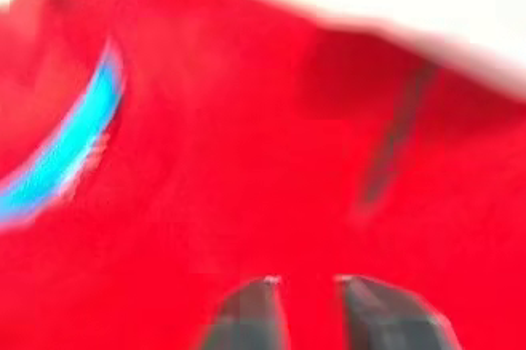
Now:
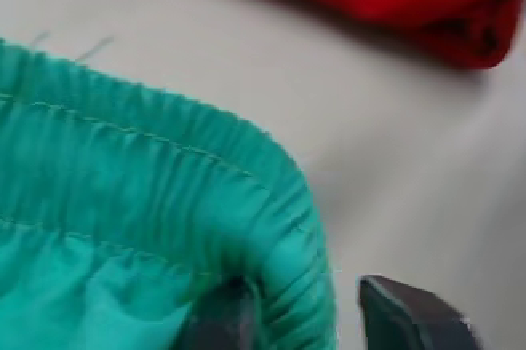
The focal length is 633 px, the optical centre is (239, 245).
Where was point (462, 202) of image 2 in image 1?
out of view
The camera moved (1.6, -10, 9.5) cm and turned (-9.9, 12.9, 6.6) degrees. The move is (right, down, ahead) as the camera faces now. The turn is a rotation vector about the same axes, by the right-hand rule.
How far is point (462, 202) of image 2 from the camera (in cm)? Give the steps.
Same point in image 1: out of view, so can't triangulate
Depth by eye: about 18.6 cm
